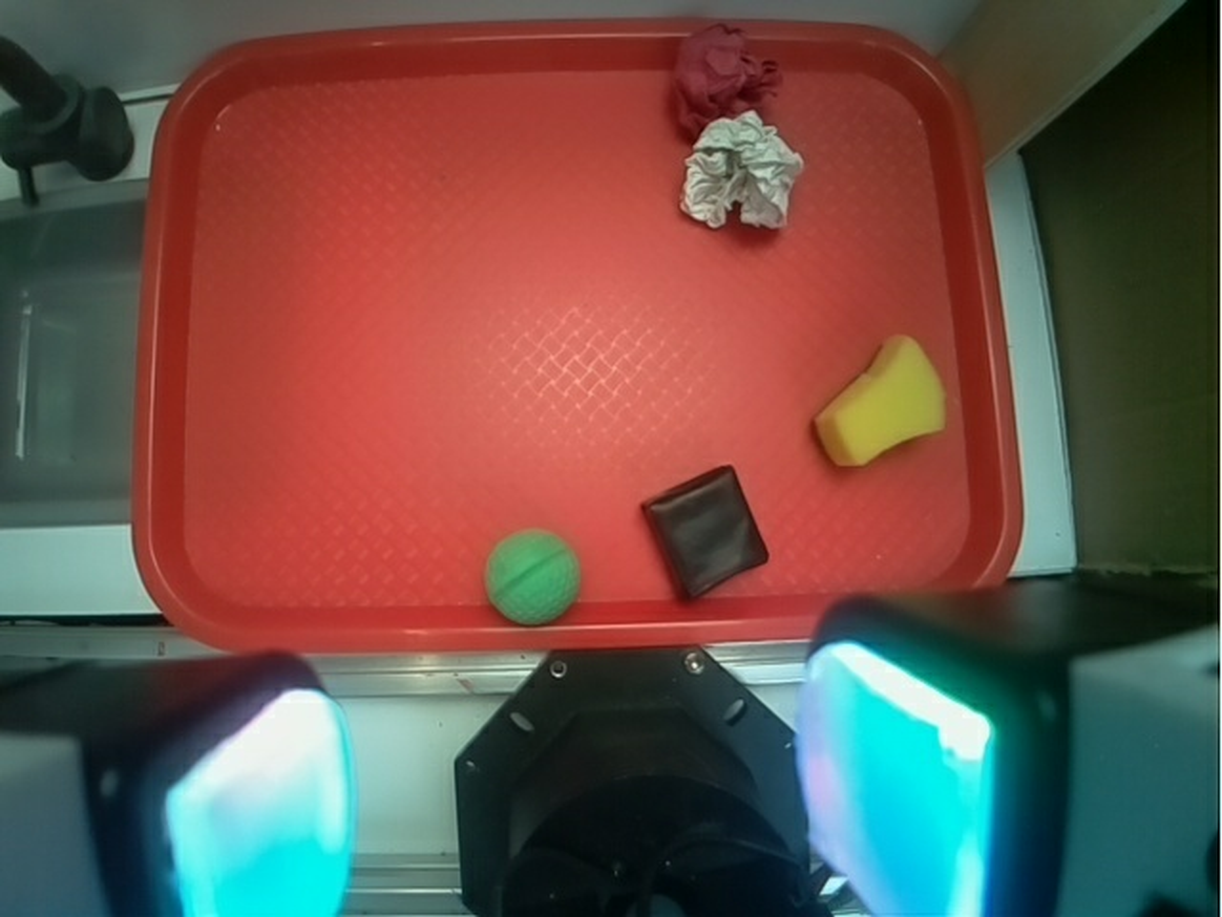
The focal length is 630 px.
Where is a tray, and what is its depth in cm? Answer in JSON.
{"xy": [476, 306], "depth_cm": 29.3}
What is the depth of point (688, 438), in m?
0.291
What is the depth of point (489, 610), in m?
0.279
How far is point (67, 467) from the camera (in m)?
0.292
